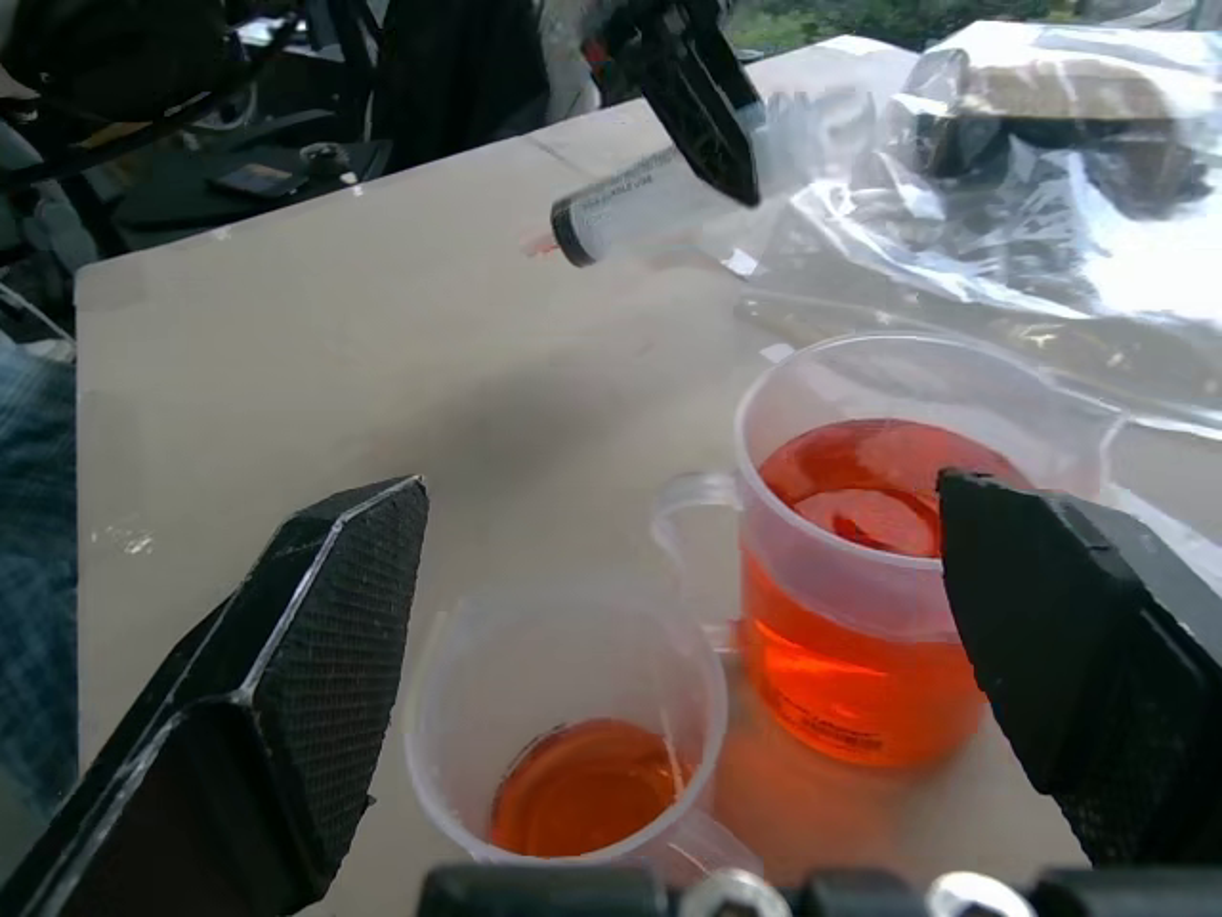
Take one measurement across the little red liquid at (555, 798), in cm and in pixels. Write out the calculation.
Physical span ≈ 5.5 cm
Endpoints: (492, 824), (672, 752)
Span in pixels = √((672 − 492)² + (824 − 752)²) = 194 px
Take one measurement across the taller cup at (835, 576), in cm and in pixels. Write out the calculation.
Physical span ≈ 12.4 cm
Endpoints: (768, 706), (958, 341)
Span in pixels = √((958 − 768)² + (706 − 341)²) = 411 px
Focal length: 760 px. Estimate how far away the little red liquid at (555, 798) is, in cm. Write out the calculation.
Distance from the camera = focal length × physical span ÷ span in pixels = 760 × 5.5 ÷ 194 = 21.5 cm
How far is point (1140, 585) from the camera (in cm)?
6.6
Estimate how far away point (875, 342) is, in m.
0.22
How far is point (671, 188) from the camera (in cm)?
31.8
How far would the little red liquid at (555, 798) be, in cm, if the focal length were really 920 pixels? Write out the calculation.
Distance from the camera = focal length × physical span ÷ span in pixels = 920 × 5.5 ÷ 194 = 26.1 cm
